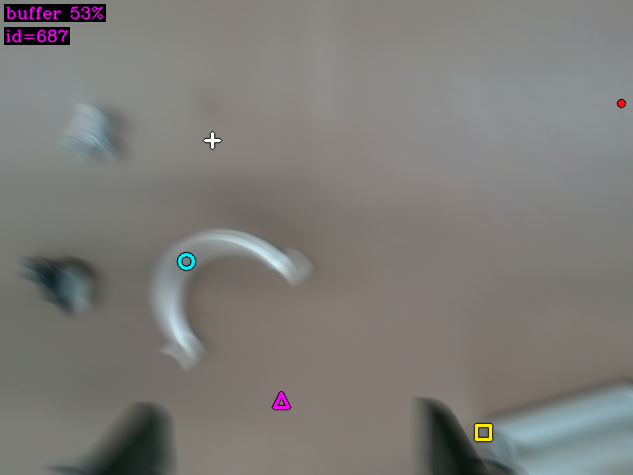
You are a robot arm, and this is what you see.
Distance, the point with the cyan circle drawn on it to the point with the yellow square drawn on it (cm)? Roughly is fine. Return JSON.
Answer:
{"result_cm": 41}
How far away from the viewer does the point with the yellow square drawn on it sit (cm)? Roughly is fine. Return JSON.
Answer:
{"result_cm": 52}
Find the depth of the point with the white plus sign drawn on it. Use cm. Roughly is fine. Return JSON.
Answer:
{"result_cm": 47}
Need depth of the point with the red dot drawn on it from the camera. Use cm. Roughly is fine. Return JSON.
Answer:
{"result_cm": 43}
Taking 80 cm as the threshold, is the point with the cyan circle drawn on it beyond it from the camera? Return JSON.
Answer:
{"result": false}
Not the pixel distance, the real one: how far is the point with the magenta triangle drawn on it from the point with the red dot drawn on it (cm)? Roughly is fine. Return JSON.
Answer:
{"result_cm": 50}
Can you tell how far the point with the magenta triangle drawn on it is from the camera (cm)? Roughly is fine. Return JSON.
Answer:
{"result_cm": 54}
